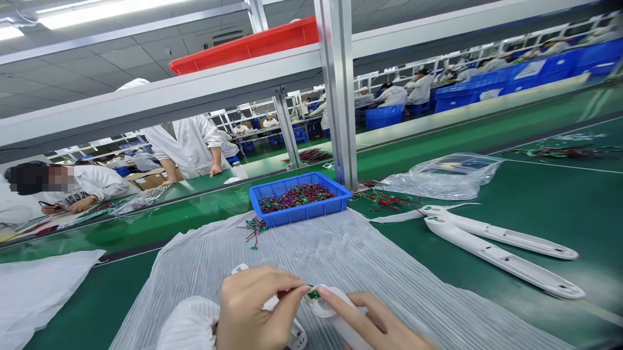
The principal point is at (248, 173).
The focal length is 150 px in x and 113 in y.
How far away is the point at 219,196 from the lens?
1212mm

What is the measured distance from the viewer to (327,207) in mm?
390

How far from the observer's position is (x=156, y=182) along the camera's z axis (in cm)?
205.8

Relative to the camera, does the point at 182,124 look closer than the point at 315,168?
No

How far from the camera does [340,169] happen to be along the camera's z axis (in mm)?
432

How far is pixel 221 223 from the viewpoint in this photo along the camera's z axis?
1.532 ft

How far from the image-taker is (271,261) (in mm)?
315

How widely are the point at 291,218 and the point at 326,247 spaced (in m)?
0.11

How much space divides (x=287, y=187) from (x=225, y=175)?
1.993 feet

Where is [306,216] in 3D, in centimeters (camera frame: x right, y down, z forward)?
(15.0, 15.0, 40.0)

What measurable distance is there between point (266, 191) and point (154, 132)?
2.971 feet

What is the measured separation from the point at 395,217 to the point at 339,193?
0.408 ft

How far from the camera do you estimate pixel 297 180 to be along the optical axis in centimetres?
52.2

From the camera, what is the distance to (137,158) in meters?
3.88

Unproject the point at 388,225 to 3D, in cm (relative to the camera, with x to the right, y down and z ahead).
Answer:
(30.0, 15.0, 32.9)

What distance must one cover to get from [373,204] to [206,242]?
1.512ft

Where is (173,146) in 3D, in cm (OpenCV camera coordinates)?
(-49.7, -23.6, 100.8)

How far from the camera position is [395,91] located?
3.35m

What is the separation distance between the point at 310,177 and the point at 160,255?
522mm

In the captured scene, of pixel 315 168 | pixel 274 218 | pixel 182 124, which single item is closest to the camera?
pixel 274 218

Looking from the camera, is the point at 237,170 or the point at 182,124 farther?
the point at 182,124

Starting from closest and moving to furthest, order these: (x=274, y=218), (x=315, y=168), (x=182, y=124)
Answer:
1. (x=274, y=218)
2. (x=315, y=168)
3. (x=182, y=124)
